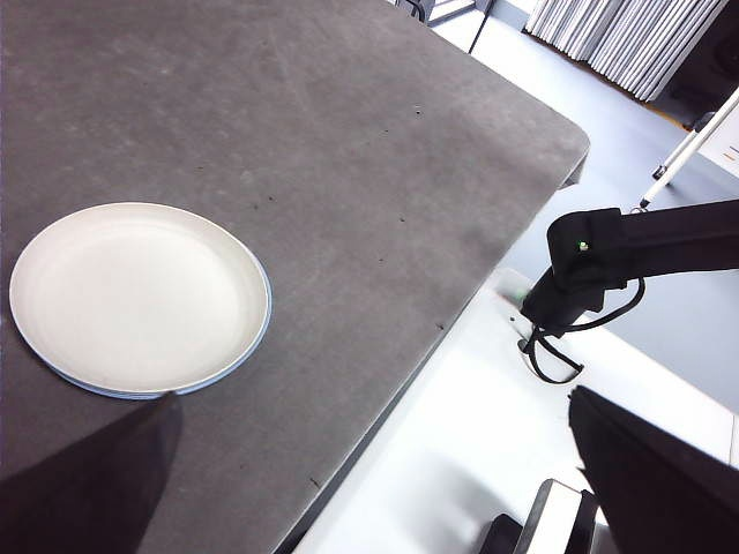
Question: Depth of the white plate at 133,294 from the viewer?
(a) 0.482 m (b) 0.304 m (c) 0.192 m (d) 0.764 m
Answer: a

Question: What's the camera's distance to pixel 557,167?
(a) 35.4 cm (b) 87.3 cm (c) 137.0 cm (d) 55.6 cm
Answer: b

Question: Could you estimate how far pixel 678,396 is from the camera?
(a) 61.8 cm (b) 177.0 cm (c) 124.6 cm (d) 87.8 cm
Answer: a

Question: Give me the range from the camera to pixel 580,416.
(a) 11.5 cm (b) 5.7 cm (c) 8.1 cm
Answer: a

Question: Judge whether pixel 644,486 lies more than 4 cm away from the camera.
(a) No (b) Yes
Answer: b

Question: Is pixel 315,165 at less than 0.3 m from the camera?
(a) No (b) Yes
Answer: a

